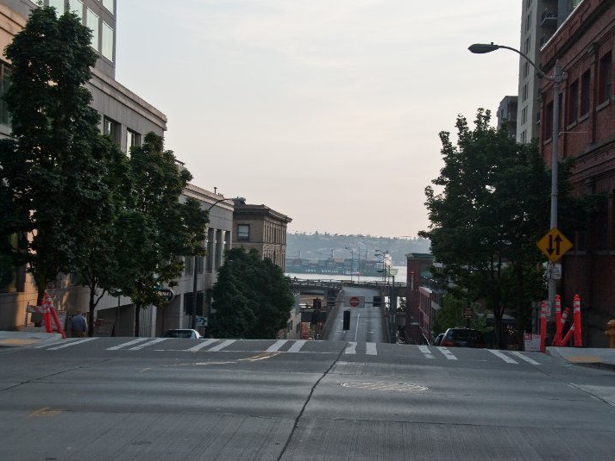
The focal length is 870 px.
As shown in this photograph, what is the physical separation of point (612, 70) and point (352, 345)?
1642cm

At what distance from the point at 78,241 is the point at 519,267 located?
60.5ft

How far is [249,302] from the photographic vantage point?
65.4m

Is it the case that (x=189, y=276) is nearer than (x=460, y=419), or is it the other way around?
(x=460, y=419)

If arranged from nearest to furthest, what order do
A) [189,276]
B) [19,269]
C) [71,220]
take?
[71,220], [19,269], [189,276]

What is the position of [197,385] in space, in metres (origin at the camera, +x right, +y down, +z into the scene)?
(-1.85, 2.62, 14.71)

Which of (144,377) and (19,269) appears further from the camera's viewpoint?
(19,269)

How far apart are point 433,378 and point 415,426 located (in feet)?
17.9

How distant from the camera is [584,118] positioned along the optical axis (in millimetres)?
37143

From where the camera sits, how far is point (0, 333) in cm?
2480

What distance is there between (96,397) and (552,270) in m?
17.4

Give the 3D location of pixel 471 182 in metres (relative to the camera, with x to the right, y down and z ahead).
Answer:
(7.17, -2.11, 37.91)

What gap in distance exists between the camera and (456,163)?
3814 cm

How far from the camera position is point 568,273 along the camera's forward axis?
4026 centimetres

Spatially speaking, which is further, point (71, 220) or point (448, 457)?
point (71, 220)

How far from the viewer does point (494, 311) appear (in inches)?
1501

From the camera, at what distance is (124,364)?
698 inches

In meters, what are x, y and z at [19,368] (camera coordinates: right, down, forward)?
(-5.54, 2.65, 16.82)

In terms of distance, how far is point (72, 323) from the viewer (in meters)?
30.3

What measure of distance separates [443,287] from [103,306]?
17575 mm

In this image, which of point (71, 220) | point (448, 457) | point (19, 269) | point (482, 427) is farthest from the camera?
point (19, 269)

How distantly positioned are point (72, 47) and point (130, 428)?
1922 centimetres

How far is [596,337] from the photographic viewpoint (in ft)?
115
